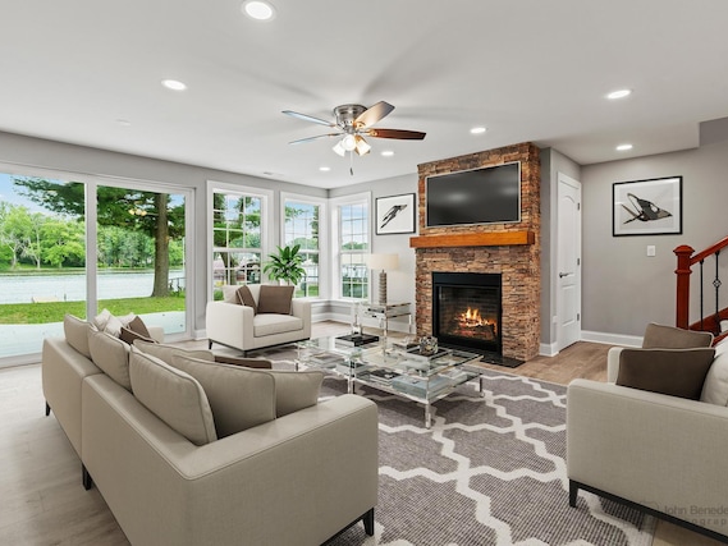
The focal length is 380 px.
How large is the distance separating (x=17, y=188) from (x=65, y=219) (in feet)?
1.72

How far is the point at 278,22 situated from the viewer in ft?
7.12

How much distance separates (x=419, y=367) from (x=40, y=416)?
287 centimetres

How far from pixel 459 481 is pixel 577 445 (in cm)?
62

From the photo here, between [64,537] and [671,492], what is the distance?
8.14 feet

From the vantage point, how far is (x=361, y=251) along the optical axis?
6.97m

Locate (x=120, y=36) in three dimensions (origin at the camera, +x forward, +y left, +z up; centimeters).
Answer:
(228, 146, 142)

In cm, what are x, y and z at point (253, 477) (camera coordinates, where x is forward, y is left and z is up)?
(116, 33, -62)

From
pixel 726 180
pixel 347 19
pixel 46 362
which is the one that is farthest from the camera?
pixel 726 180

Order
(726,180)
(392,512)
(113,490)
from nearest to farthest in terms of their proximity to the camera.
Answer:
(113,490)
(392,512)
(726,180)

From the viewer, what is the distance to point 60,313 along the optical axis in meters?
4.47

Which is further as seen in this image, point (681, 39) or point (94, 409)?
point (681, 39)

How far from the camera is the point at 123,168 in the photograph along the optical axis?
4766 mm

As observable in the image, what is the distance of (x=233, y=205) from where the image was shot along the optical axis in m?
6.04

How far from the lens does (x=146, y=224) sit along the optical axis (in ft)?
16.8

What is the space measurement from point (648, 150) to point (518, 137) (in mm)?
1800

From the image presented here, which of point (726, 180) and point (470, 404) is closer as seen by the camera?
point (470, 404)

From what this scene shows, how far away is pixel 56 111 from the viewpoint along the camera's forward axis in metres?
3.41

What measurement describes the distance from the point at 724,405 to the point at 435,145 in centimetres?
366

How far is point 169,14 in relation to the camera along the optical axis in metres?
2.09

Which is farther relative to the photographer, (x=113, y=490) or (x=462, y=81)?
(x=462, y=81)

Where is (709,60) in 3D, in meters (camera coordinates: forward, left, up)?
(2.61, -2.30, 1.41)

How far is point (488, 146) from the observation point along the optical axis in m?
4.60
